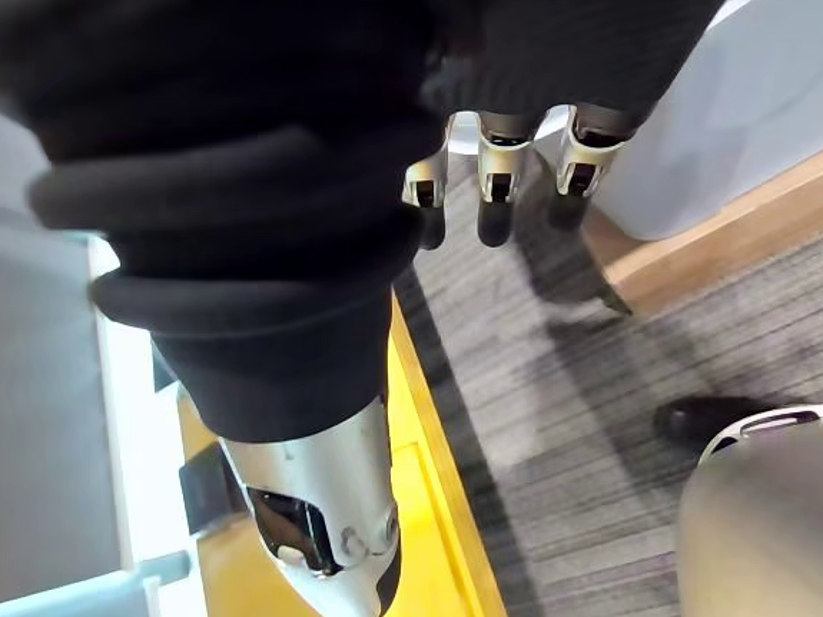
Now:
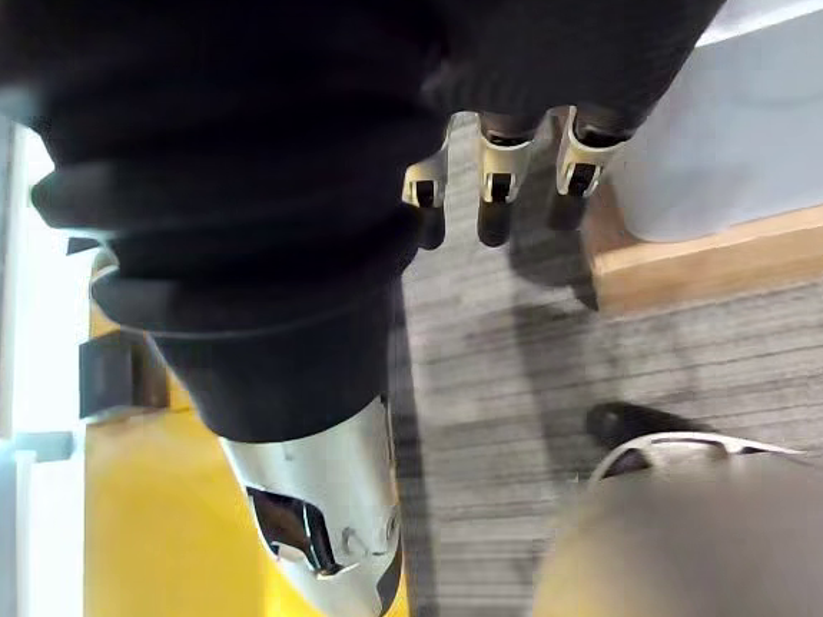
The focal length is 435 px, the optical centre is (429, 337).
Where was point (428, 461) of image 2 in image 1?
[507, 504]
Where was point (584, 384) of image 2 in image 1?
[641, 388]
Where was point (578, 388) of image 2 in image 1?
[636, 394]
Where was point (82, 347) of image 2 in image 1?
[181, 470]
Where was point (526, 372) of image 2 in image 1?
[579, 392]
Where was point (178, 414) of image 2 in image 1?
hidden
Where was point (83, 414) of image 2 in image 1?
[192, 531]
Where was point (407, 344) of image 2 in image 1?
[459, 393]
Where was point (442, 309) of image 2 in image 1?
[483, 352]
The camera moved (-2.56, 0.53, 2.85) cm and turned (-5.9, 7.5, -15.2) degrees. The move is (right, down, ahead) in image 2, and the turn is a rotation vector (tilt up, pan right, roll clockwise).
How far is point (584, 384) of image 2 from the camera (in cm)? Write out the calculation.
Same point in image 1: (641, 388)
Lens distortion: small
Without the rotation = (641, 388) rotated by (5.9, -7.5, 15.2) degrees = (559, 385)
Disparity in x = 559 - 584 = -25 px
Pixels from centre = 559 - 429 = 130 px
Depth = (focal length · move right - pixels from centre · move ahead) / disparity = (435 · (-2.56) - 130 · 2.85) / (-25) = (-1113.6 - 370.5) / (-25) = -1484.1 / (-25) = 59.4 cm
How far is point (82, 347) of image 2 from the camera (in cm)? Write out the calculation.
Same point in image 1: (181, 470)
Lens distortion: small
Without the rotation = (181, 470) rotated by (5.9, -7.5, 15.2) degrees = (82, 351)
Disparity in y = 351 - 347 = 4 px, too small to triangulate
Estimated depth ≈ 57.6 cm
